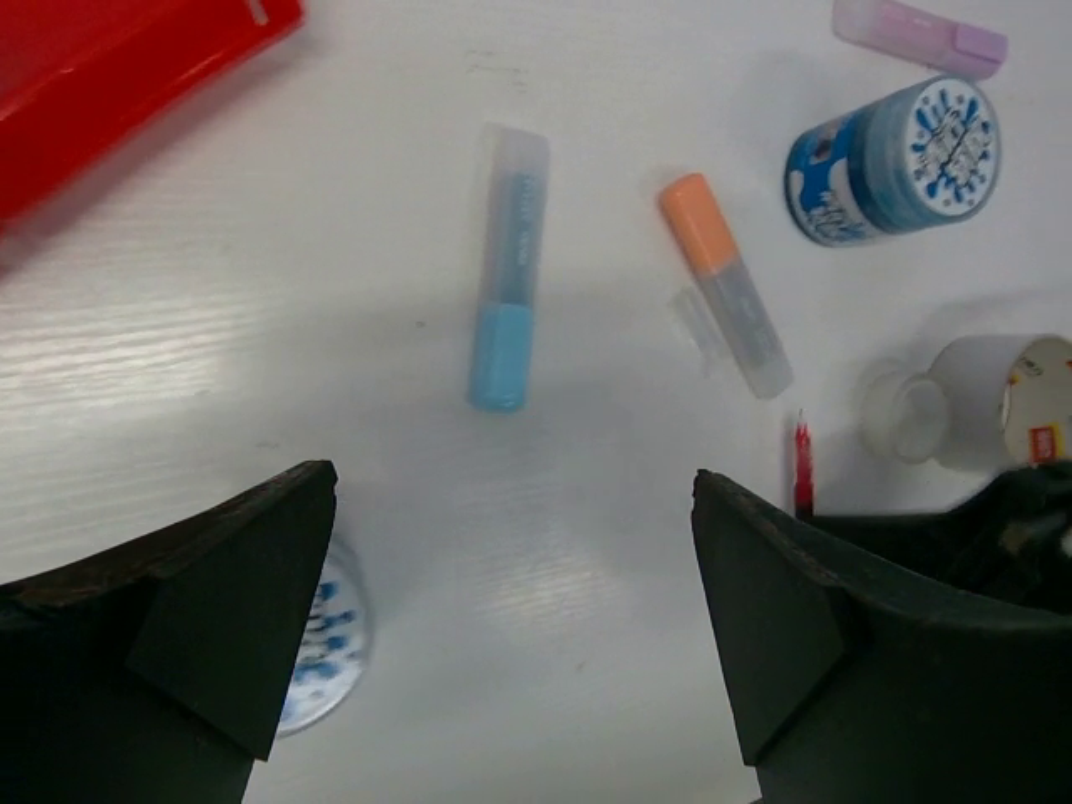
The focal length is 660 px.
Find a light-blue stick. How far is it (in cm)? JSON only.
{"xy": [506, 268], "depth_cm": 27.3}
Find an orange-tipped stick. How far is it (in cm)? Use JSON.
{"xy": [724, 285], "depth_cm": 31.3}
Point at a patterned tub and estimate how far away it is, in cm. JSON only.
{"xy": [893, 159], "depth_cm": 28.1}
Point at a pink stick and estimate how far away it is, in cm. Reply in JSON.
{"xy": [920, 34], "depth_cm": 35.3}
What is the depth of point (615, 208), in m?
0.303
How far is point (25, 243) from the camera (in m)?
0.221
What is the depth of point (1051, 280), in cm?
42.3
